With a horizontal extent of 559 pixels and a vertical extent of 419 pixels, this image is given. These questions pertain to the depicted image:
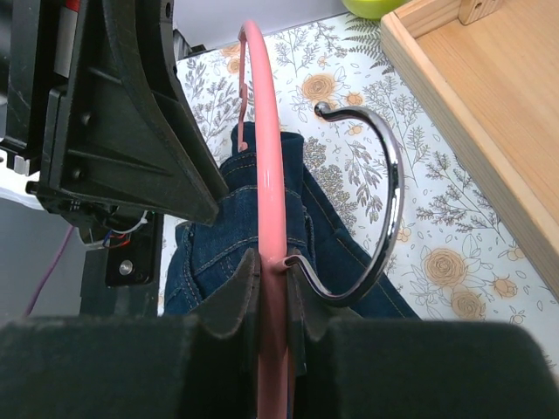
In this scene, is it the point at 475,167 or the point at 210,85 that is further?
the point at 210,85

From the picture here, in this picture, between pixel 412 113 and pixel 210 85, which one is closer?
pixel 412 113

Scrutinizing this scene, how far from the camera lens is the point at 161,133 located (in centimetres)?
16.5

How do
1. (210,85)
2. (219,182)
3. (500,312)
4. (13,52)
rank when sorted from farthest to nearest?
(210,85) → (500,312) → (219,182) → (13,52)

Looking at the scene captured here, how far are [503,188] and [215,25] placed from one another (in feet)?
1.63

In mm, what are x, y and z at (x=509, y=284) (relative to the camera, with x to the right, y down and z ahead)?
(222, 68, 328)

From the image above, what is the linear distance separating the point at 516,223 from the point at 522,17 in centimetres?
26.9

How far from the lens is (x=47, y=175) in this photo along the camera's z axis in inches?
6.36

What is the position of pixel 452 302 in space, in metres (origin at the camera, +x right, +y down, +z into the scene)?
(0.170, 0.088, 0.337)

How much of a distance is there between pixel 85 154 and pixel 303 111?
341 millimetres

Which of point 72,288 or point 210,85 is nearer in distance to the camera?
point 72,288

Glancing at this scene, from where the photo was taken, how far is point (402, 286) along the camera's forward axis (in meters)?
0.35

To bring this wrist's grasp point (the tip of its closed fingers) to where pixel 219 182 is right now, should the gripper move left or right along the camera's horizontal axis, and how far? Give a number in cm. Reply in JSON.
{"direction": "left", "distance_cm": 3.6}

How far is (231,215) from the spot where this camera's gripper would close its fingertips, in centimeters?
7.8

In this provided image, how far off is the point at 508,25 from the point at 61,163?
49.7 centimetres

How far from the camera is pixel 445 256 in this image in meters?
0.35

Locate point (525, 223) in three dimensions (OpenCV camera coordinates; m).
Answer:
(0.222, 0.010, 0.307)

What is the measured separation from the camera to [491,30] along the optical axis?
1.358 feet

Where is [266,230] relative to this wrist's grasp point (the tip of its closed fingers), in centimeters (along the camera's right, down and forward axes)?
(-0.4, -1.2, -1.3)

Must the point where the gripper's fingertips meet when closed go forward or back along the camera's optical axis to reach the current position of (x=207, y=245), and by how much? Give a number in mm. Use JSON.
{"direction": "forward", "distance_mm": 68}

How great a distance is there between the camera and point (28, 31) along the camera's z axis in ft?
0.43

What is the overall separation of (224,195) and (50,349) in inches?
7.31

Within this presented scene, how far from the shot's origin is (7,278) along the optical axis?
1.691ft

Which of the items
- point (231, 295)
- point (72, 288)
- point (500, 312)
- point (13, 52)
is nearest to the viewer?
point (231, 295)

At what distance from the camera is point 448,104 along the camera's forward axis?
349 mm

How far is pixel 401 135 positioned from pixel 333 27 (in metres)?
0.21

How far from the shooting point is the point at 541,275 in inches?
12.59
